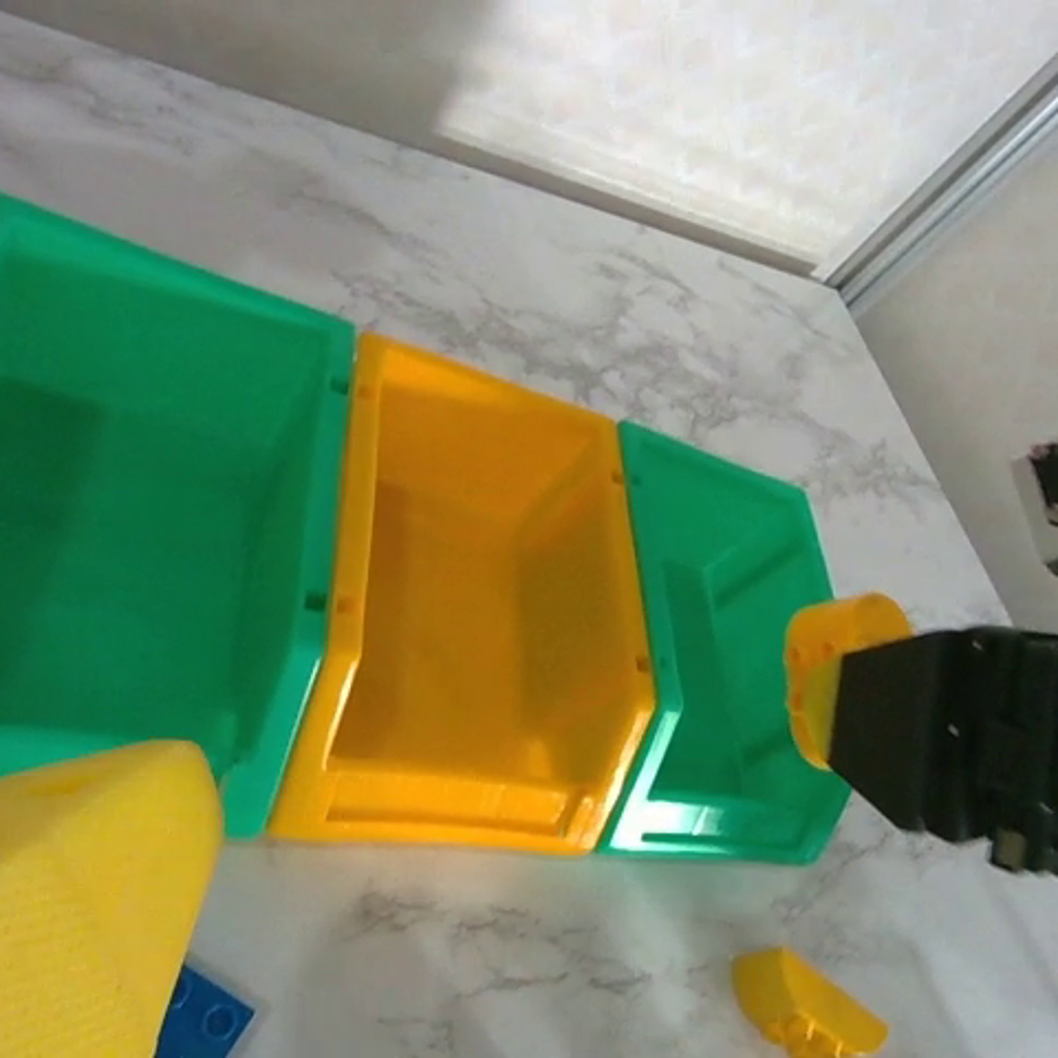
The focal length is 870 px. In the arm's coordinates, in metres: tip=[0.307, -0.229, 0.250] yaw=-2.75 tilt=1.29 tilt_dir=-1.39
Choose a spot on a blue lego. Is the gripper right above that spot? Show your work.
Blue lego: at (203, 1026)
Going straight down, the gripper lands: below the picture
Error right in the picture ≈ 0.004 m
Error up in the picture ≈ 0.006 m
Picture right, in the arm's axes = (cos(yaw), sin(yaw)) = (cos(-2.75), sin(-2.75)) = (-0.924, -0.382)
Picture up, in the arm's axes = (-sin(yaw), cos(yaw)) = (0.382, -0.924)
Move = error right × picture right + error up × picture up = 0.004 × (-0.924, -0.382) + 0.006 × (0.382, -0.924) = (-0.001, -0.007) m
Goal = tip + move = (0.307, -0.229) + (-0.001, -0.007) = (0.306, -0.236) m
Length of the move = √((-0.001)² + (-0.007)²) = 0.007 m
Lined up (within 0.02 m)? 0.007 < 0.02, so yes
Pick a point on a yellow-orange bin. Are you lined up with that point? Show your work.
Yellow-orange bin: at (492, 710)
Going straight down, the gripper lands: below the picture
Error right in the picture ≈ 0.083 m
Error up in the picture ≈ 0.136 m
Picture right, in the arm's axes = (cos(yaw), sin(yaw)) = (cos(-2.75), sin(-2.75)) = (-0.924, -0.382)
Picture up, in the arm's axes = (-sin(yaw), cos(yaw)) = (0.382, -0.924)
Move = error right × picture right + error up × picture up = 0.083 × (-0.924, -0.382) + 0.136 × (0.382, -0.924) = (-0.025, -0.157) m
Goal = tip + move = (0.307, -0.229) + (-0.025, -0.157) = (0.282, -0.386) m
Length of the move = √((-0.025)² + (-0.157)²) = 0.159 m
Lined up (within 0.02 m)? 0.159 ≥ 0.02, so no
